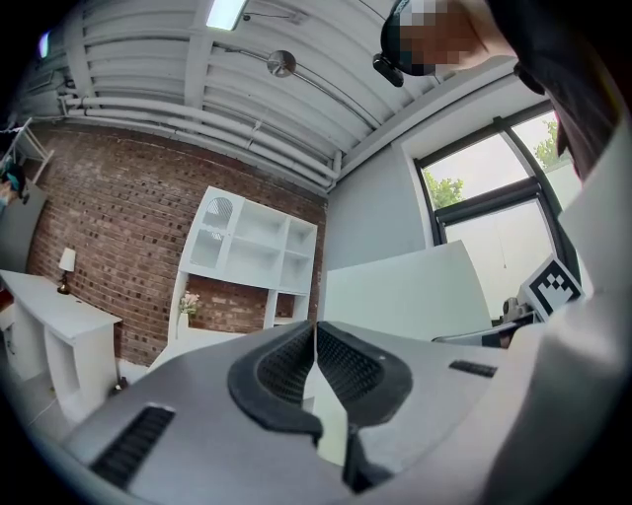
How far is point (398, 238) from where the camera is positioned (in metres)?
1.090

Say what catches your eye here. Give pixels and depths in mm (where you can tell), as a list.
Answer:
- shelf (251, 247): 1202 mm
- panel (405, 291)

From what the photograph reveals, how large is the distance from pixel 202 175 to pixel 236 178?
353 millimetres

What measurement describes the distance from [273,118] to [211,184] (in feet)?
3.268

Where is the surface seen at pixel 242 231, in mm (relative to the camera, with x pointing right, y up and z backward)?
(-672, 177, -1268)

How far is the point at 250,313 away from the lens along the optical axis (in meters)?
1.212

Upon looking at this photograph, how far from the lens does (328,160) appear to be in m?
1.868

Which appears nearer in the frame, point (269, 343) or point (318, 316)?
point (269, 343)

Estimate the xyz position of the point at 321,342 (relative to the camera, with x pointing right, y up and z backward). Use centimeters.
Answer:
(0.4, -6.6, -9.6)

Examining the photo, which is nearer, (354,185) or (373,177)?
(373,177)

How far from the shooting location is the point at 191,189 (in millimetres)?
1116

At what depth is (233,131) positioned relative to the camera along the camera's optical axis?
44.77 inches

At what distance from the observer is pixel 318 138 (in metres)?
1.566

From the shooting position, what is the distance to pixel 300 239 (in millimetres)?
1598

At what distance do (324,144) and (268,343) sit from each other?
210.4 centimetres

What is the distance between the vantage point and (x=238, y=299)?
3.891ft

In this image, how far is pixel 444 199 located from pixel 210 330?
239.1 centimetres

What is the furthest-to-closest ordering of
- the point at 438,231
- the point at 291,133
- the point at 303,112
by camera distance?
1. the point at 291,133
2. the point at 303,112
3. the point at 438,231
